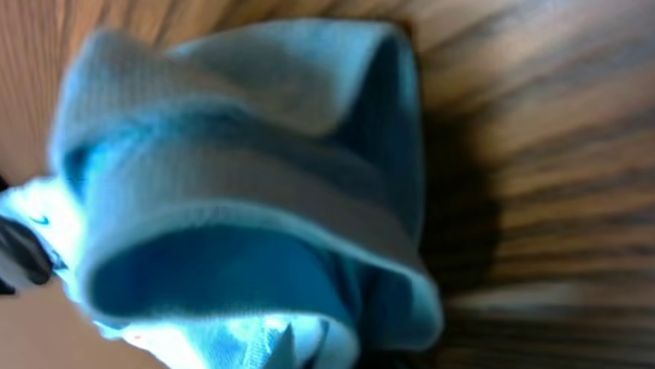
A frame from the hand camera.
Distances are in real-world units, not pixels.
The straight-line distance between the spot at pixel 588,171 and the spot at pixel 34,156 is 33.0 cm.
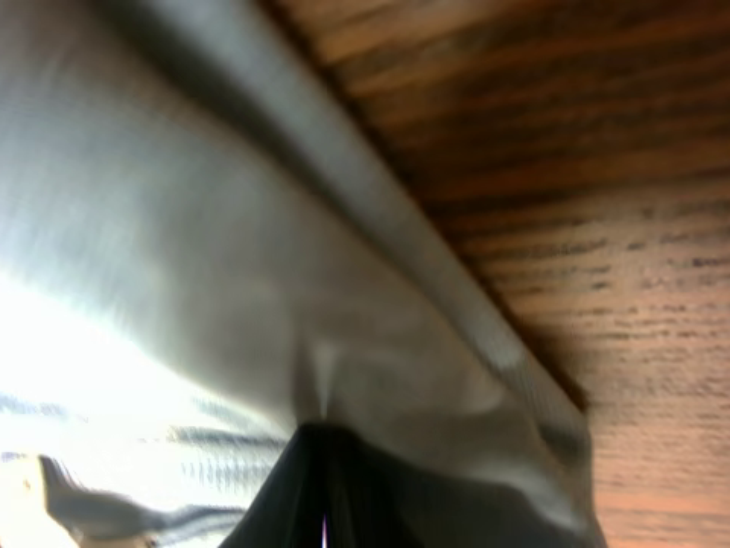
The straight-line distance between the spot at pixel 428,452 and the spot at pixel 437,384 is 1.7 cm.
